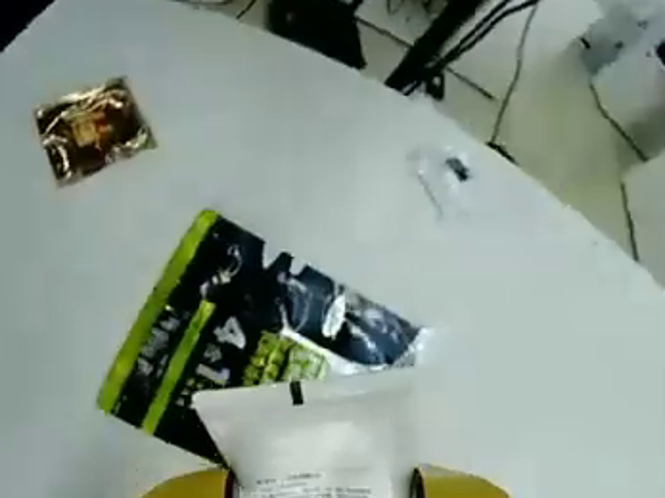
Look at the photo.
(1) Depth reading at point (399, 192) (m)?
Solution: 0.285 m
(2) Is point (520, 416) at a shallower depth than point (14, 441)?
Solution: nope
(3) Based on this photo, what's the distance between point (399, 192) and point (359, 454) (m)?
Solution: 0.207 m
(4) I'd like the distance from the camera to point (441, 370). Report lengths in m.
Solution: 0.248 m
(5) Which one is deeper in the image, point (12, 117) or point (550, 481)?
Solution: point (550, 481)
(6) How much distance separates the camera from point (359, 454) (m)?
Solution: 0.109 m
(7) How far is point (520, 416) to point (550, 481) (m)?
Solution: 0.072 m
